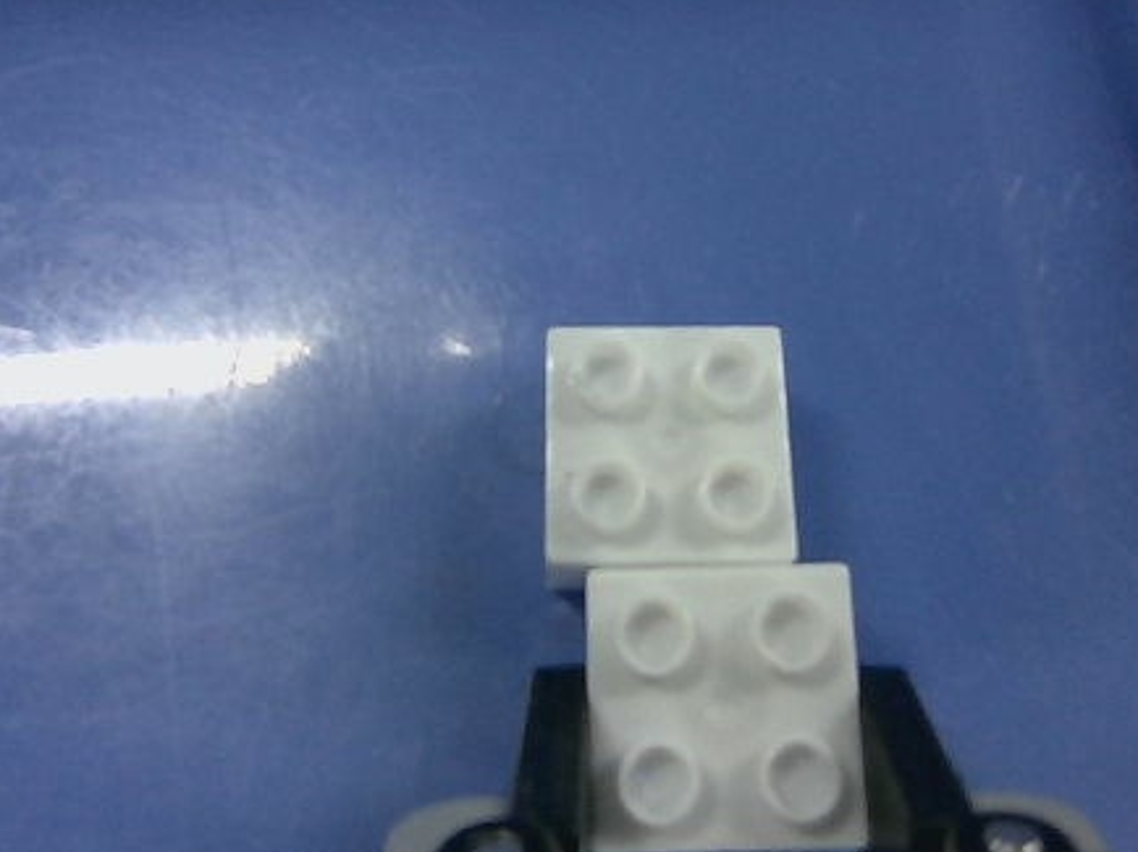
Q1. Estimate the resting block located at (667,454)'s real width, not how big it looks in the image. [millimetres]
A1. 31

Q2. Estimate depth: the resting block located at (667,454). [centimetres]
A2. 15.8

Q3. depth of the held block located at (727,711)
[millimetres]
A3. 145

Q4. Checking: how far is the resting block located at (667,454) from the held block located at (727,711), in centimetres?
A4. 3.2

